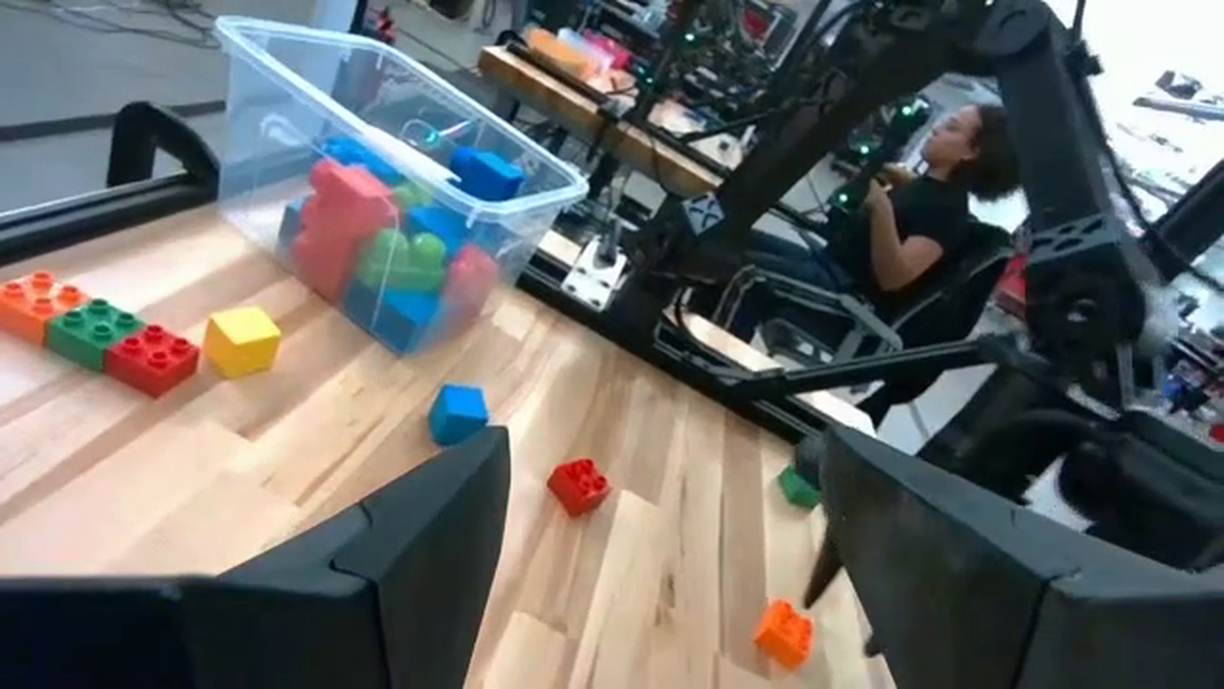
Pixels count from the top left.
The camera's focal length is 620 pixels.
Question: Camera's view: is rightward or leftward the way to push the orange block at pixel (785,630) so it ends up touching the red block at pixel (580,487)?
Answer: leftward

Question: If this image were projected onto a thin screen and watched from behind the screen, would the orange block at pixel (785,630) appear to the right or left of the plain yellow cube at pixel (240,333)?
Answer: left

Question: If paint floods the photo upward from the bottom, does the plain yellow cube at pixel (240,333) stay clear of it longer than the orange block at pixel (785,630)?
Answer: yes

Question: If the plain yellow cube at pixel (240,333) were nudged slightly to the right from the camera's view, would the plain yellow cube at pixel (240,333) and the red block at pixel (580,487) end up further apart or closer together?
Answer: closer together

